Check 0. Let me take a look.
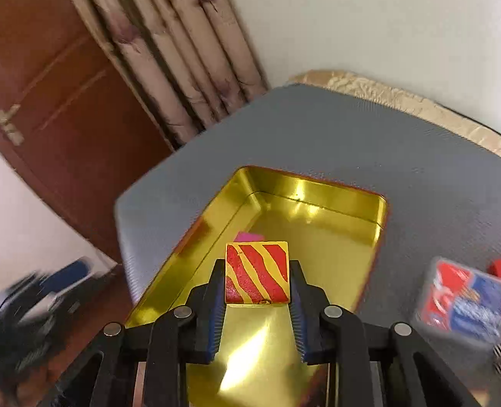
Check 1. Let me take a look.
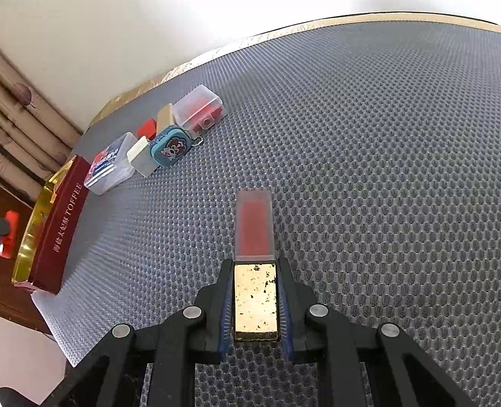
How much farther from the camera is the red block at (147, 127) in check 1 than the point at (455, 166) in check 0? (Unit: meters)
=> 0.084 m
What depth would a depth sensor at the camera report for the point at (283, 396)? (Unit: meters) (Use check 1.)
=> approx. 0.102 m
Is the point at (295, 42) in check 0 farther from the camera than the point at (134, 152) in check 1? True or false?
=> true
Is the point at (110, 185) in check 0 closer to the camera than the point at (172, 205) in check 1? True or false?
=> false
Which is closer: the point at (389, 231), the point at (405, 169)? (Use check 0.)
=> the point at (389, 231)
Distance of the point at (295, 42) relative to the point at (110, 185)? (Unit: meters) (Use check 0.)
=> approx. 0.860 m
